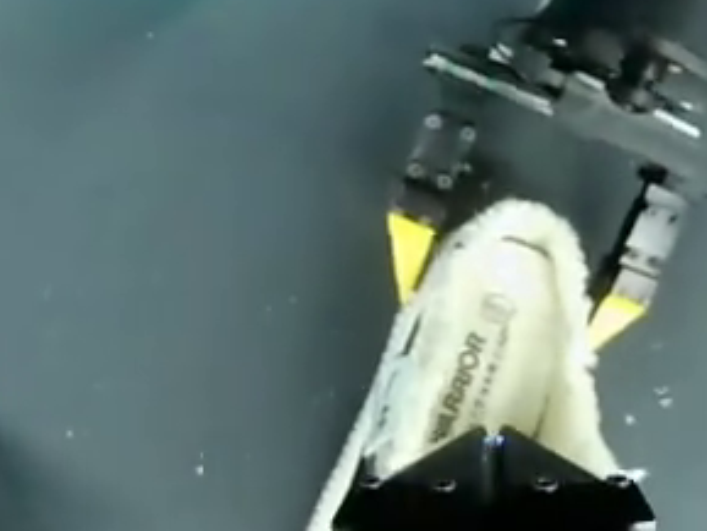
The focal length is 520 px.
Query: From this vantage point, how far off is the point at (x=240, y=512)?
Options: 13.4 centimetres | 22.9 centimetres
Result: 22.9 centimetres
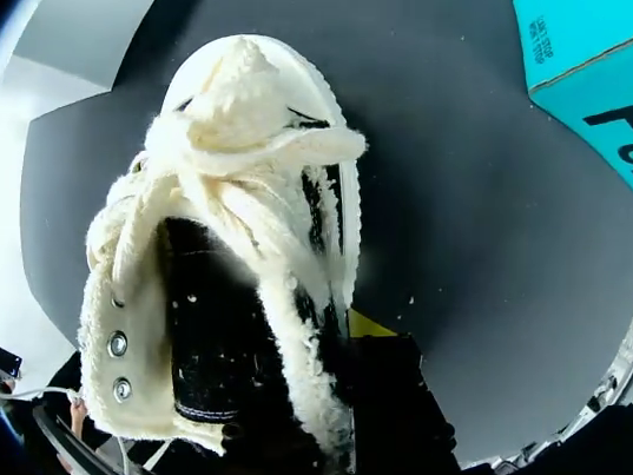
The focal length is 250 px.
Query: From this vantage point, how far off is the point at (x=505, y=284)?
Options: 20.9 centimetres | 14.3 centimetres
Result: 14.3 centimetres
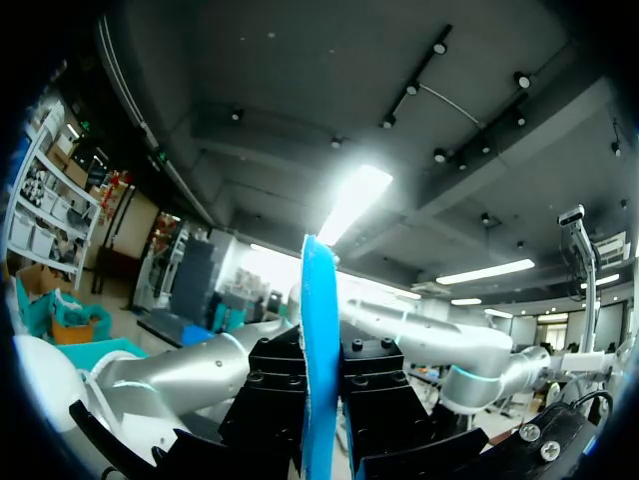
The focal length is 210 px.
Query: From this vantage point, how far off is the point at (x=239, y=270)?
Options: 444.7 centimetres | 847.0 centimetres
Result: 444.7 centimetres
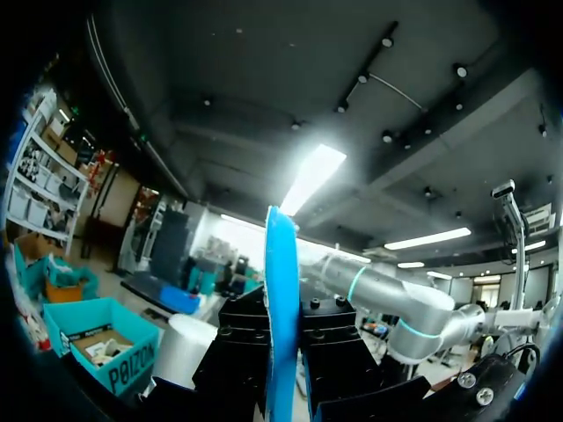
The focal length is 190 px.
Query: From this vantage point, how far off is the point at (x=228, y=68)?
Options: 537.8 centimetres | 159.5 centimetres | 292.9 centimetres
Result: 159.5 centimetres
